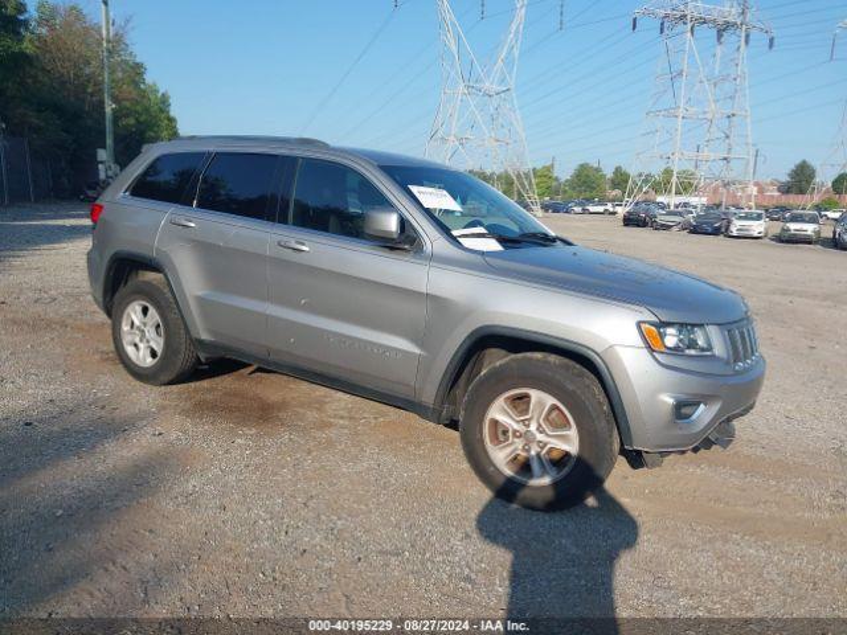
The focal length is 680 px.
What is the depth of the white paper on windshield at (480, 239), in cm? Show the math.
Edges: (451, 231), (503, 249)
Real size ≈ 32.8 cm
Apparent size = √((503 - 451)² + (249 - 231)²) = 55 px
Depth = focal length × real size / apparent size = 680 × 32.8 / 55 = 405.5 cm
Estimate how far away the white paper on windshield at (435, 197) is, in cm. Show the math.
Edges: (408, 187), (462, 211)
Real size ≈ 37.7 cm
Apparent size = √((462 - 408)² + (211 - 187)²) = 59 px
Depth = focal length × real size / apparent size = 680 × 37.7 / 59 = 434.5 cm
